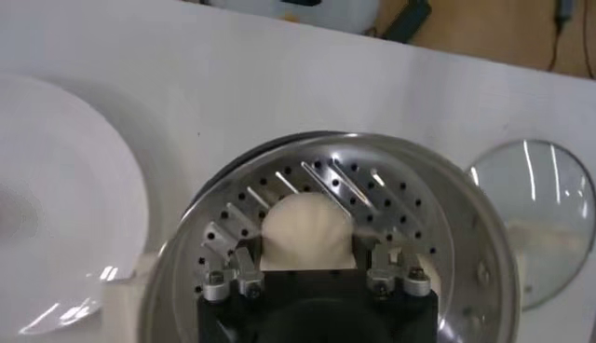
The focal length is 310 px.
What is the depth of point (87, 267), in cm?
39.9
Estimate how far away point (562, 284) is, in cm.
52.4
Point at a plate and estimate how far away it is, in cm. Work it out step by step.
Location: (75, 209)
Opposite edges: (74, 96), (74, 322)
Size in pixels = 322 - 96 = 226 px
True size ≈ 28.4 cm
Depth = focal length * true size / size in pixels = 310 * 28.4 / 226 = 39.0 cm
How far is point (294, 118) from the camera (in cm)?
41.7
